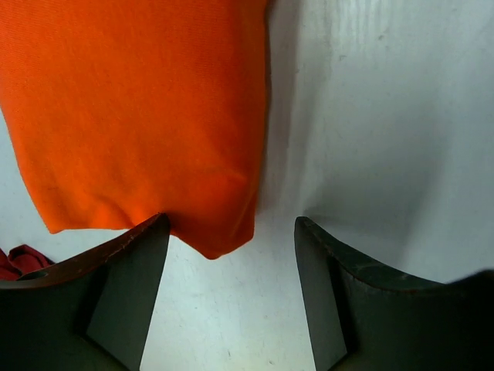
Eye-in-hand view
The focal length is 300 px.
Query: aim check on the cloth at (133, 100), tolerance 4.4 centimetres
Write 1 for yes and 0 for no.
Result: 0
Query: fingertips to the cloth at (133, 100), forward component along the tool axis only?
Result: Approx. 1.7 centimetres.
